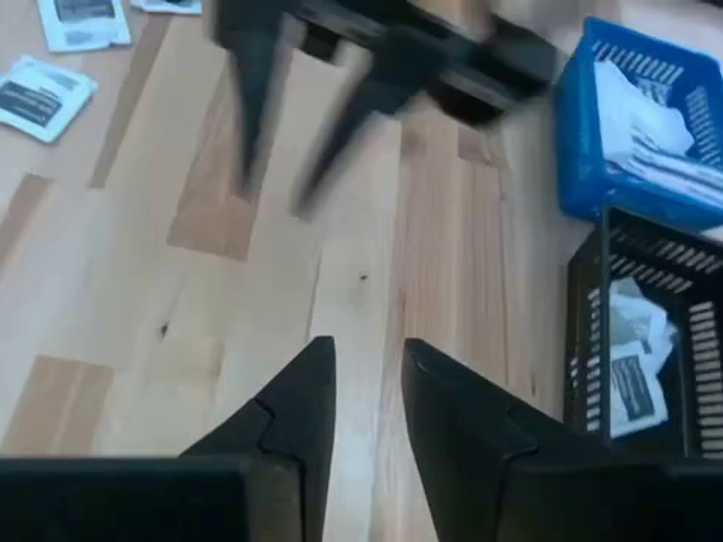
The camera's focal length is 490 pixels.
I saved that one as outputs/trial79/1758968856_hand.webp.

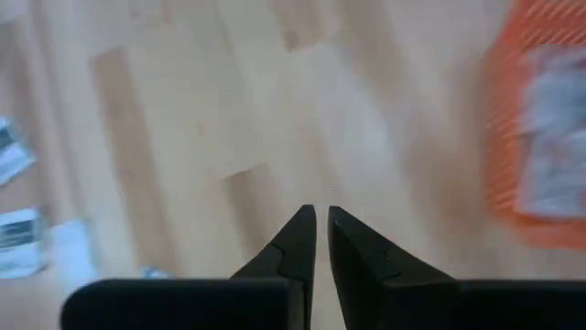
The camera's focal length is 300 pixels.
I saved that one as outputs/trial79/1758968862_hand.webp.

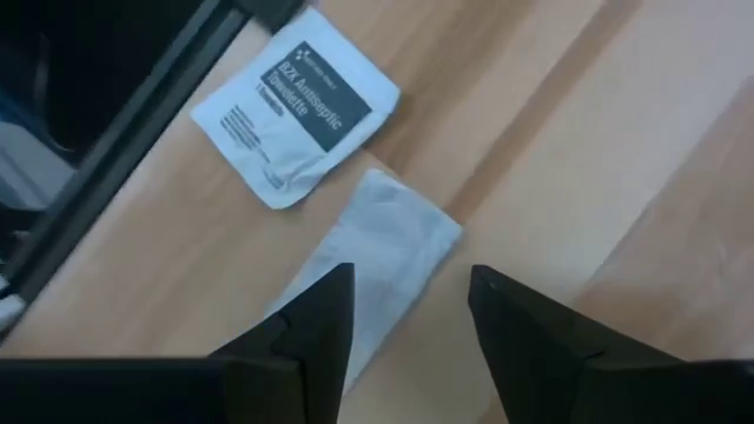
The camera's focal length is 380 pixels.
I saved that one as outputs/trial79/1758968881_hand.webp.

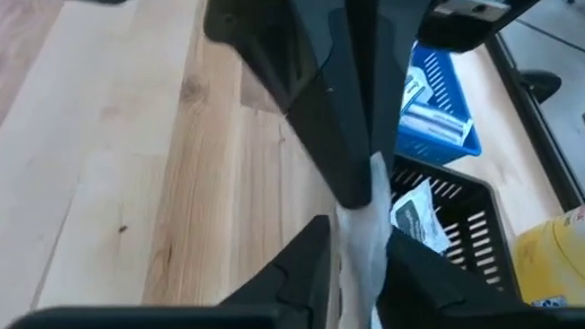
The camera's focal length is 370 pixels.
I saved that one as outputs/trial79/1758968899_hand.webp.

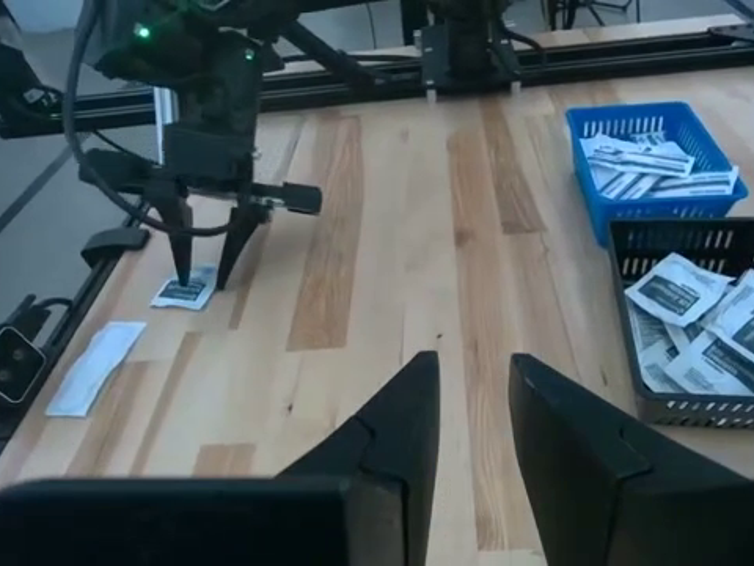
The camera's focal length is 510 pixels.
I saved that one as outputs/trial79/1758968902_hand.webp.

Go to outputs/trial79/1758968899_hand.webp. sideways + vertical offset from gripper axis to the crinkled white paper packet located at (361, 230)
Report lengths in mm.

right 0 mm, up 12 mm

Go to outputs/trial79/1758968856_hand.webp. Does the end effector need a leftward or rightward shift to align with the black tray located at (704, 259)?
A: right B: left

A

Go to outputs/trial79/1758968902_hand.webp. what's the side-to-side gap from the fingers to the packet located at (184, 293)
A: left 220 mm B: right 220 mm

A

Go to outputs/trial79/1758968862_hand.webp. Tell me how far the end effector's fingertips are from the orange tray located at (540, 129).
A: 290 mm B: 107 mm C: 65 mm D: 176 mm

D

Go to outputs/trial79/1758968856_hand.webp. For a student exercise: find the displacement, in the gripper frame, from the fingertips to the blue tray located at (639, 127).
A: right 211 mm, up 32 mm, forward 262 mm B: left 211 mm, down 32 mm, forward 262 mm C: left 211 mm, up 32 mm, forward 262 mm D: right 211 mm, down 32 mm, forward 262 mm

A

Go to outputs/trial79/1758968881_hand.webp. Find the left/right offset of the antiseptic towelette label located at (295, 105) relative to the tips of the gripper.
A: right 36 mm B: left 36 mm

B

